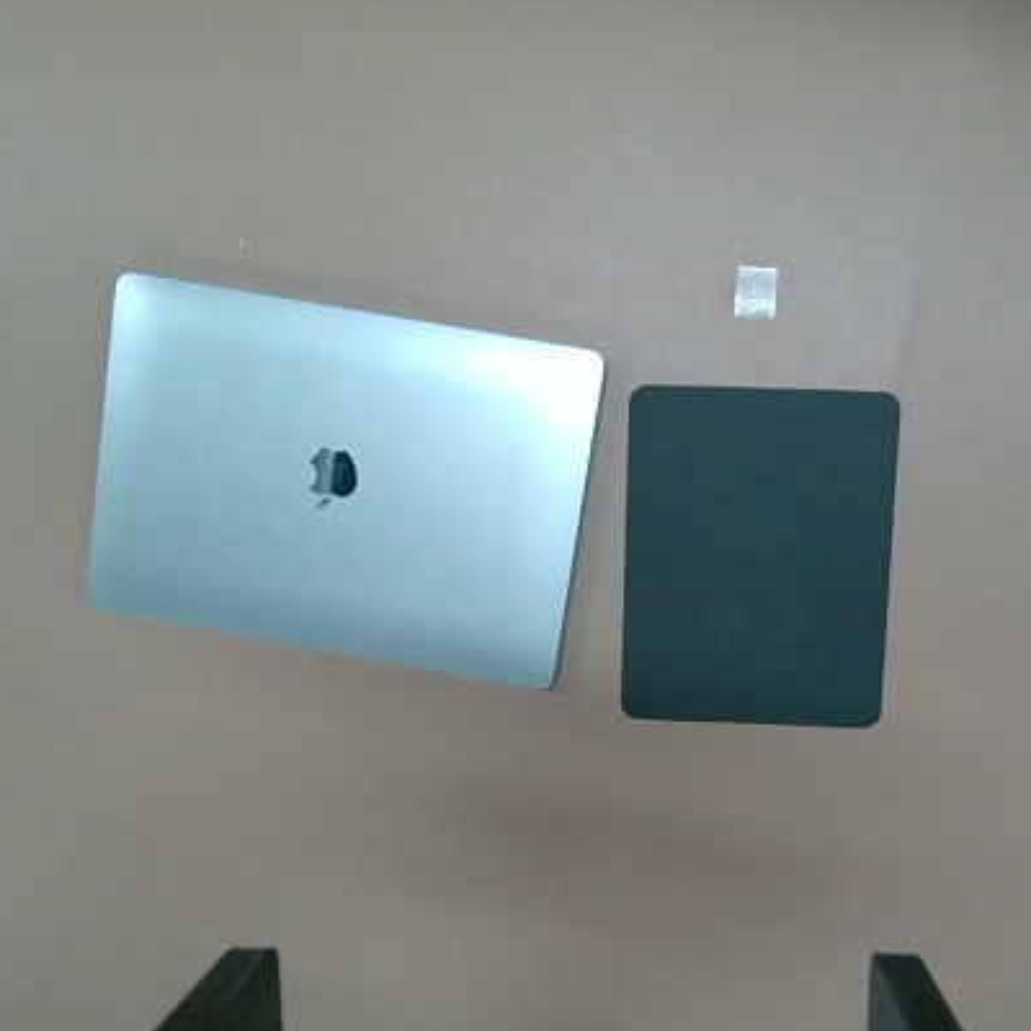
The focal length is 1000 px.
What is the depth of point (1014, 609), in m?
0.612
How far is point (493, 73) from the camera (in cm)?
58.5
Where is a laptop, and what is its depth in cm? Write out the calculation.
Location: (354, 483)
Endpoints: (101, 441), (578, 522)
Span in pixels = √((578 - 101)² + (522 - 441)²) = 484 px
True span ≈ 30.5 cm
Distance from the camera = focal length · true span / span in pixels = 1000 · 30.5 / 484 = 63.0 cm
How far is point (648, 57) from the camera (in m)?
0.579
